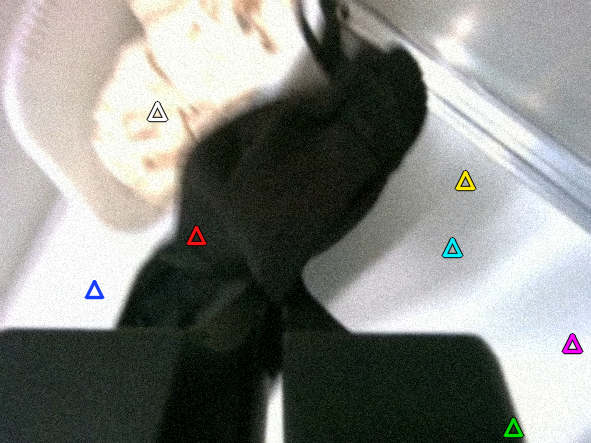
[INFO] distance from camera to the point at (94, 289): 56.5 cm.
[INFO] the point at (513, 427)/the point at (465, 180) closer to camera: The point at (513, 427).
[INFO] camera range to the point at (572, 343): 34.1 cm.
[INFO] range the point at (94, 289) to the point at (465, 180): 54.7 cm.
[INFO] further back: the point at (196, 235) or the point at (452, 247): The point at (452, 247).
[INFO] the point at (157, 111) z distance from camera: 40.2 cm.
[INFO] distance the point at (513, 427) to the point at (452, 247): 37.3 cm.
